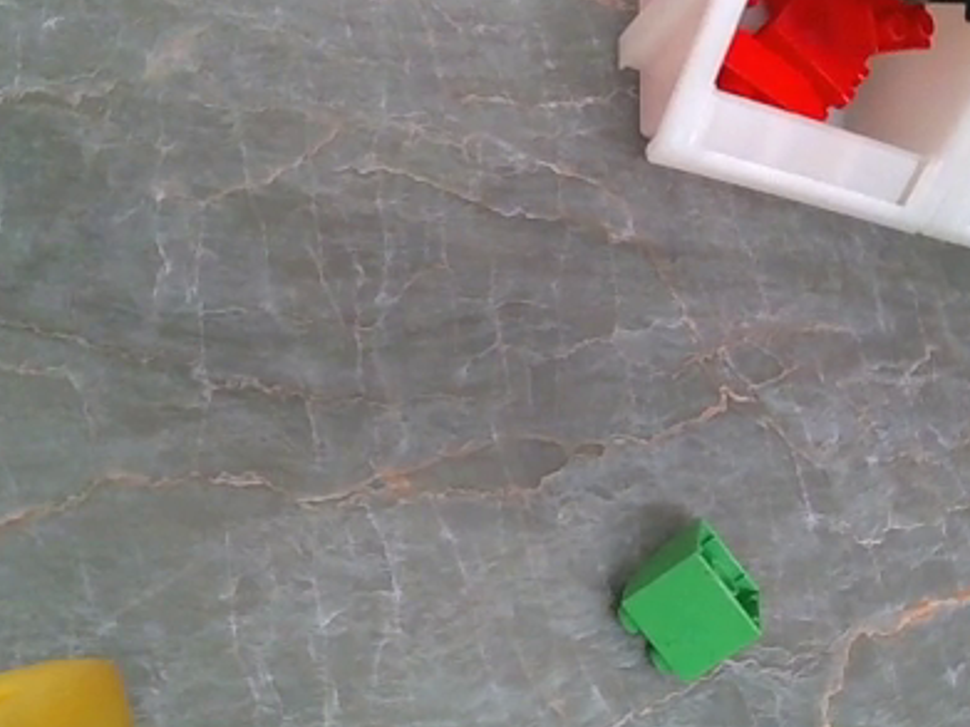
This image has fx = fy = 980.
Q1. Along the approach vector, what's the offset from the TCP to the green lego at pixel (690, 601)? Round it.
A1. That'd be 16 centimetres.

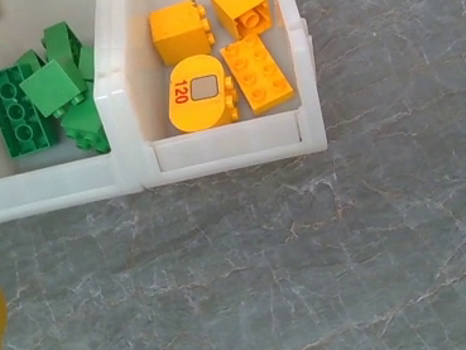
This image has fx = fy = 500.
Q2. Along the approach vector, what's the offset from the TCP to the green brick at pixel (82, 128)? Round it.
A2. That'd be 24 centimetres.

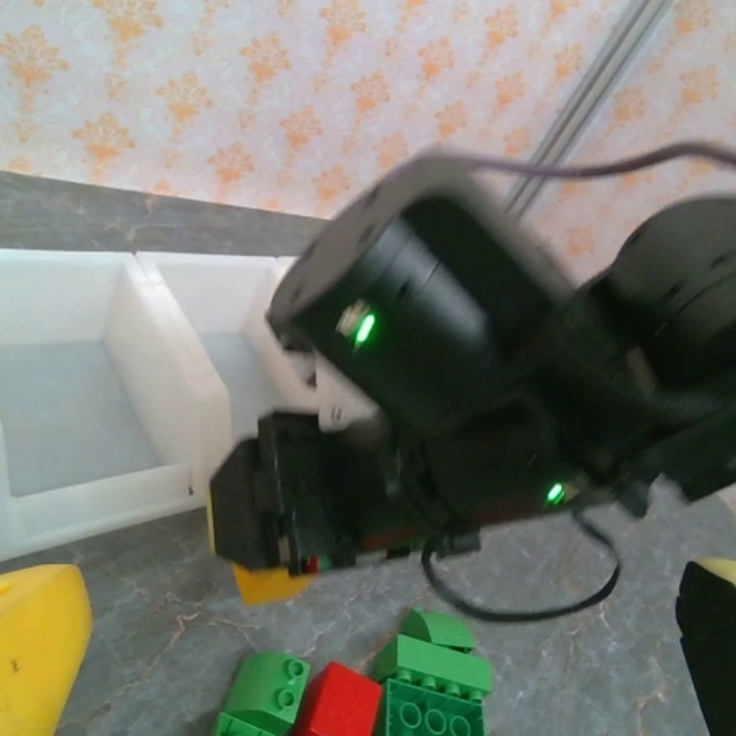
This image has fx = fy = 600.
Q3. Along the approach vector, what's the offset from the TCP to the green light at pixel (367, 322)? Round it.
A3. That'd be 8 centimetres.

